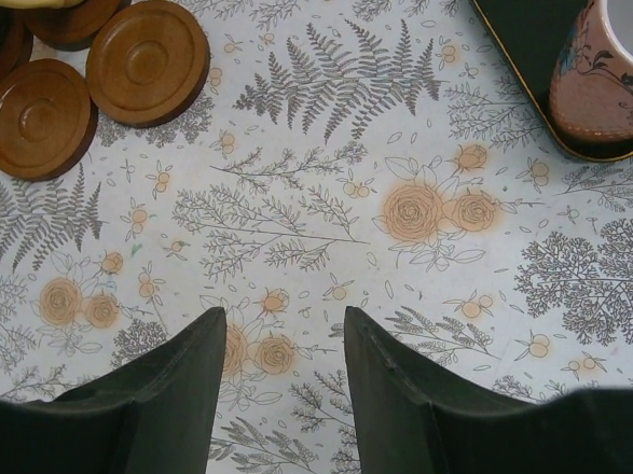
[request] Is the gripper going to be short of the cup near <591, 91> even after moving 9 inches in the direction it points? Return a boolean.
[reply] false
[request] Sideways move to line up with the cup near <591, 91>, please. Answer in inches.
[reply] right 6.2
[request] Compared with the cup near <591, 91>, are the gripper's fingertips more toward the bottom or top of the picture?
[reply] bottom
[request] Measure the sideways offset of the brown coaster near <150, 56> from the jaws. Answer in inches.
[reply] left 4.6
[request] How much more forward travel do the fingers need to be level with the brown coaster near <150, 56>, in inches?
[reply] 10.9
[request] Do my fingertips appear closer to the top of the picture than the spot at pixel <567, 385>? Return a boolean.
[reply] true
